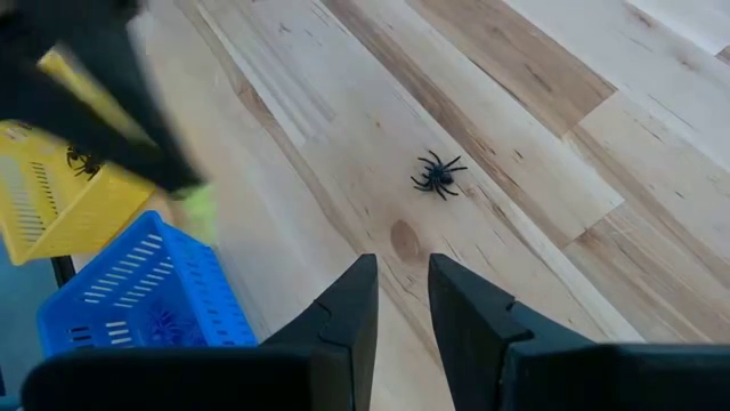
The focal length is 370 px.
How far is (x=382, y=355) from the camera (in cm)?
22.3

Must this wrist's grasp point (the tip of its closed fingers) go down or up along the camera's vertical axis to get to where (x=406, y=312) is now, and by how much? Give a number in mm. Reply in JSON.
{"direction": "down", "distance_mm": 46}

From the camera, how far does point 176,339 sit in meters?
0.27

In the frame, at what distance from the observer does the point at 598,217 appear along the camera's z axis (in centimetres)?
20.3

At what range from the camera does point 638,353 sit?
35mm

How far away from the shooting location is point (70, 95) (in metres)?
0.11

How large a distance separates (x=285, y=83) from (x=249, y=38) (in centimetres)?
6.7

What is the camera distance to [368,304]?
2.96 inches

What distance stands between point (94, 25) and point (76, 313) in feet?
0.76

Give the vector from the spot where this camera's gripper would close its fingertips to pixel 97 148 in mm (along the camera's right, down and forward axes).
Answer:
(-98, -37, 8)

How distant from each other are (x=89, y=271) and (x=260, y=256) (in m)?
0.11

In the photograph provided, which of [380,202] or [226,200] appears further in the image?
[226,200]

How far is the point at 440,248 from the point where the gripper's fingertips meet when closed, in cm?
12.2

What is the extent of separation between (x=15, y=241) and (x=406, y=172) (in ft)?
0.96

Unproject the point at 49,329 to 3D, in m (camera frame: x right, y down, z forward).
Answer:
(-0.210, 0.080, 0.239)

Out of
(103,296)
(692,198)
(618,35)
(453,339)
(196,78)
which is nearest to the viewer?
(453,339)

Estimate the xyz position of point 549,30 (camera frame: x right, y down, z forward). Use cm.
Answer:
(11.4, -11.3, 23.6)

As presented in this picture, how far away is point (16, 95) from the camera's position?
0.11 meters

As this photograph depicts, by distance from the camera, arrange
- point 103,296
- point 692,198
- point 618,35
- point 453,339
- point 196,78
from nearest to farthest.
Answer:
1. point 453,339
2. point 692,198
3. point 618,35
4. point 103,296
5. point 196,78

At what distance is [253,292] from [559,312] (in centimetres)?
19.5

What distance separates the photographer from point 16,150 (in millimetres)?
335

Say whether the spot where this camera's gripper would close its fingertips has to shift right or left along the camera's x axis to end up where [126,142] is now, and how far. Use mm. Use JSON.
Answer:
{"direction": "left", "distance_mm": 91}

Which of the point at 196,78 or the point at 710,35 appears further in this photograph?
the point at 196,78

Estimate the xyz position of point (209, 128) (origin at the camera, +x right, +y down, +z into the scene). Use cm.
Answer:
(-13.7, -6.5, 31.2)

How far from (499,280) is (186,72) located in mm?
320

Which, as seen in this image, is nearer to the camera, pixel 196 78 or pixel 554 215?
pixel 554 215

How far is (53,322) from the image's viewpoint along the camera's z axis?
243mm
